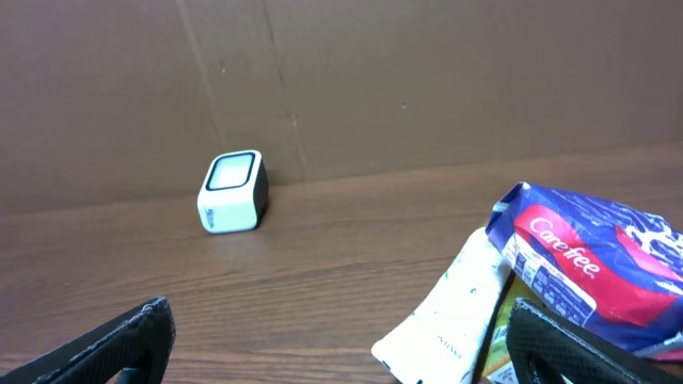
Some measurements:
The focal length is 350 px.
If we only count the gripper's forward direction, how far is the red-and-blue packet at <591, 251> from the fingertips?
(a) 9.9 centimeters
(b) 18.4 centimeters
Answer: (a) 9.9 centimeters
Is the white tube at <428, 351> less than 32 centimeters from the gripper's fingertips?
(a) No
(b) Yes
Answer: (b) Yes
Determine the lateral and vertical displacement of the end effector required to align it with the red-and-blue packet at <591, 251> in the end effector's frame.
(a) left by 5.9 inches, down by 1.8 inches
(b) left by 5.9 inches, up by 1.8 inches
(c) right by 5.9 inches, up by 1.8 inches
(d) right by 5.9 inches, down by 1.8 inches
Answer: (d) right by 5.9 inches, down by 1.8 inches
